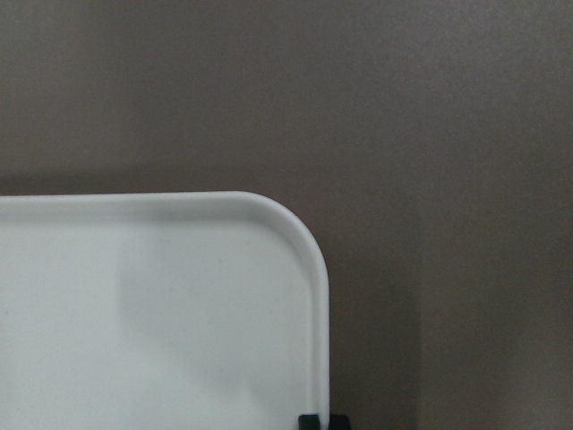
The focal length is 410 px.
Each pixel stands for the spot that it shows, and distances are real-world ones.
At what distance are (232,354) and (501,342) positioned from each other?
10.8cm

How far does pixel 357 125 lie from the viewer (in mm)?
174

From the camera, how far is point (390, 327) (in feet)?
0.558

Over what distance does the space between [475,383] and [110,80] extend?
8.21 inches

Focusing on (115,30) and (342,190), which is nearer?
(342,190)

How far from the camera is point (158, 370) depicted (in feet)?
0.561

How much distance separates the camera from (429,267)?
0.168m

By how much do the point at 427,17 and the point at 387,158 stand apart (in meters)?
0.060

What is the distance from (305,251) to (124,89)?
11.6 cm

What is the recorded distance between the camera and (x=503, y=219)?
0.538ft

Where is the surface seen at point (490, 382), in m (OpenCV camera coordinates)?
(0.080, 0.067, 0.164)

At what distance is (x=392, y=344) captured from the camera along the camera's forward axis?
170 millimetres

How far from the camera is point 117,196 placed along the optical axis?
173 mm

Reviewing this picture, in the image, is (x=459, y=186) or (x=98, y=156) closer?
(x=459, y=186)

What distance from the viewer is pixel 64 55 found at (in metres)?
0.201

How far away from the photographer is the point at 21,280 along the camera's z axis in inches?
7.12

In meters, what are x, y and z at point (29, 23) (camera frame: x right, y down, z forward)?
(-0.128, -0.095, 0.205)

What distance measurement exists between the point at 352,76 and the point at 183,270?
108 millimetres

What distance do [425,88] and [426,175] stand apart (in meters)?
0.036

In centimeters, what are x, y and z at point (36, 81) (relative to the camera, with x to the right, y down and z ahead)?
(-12.4, -6.5, 20.4)
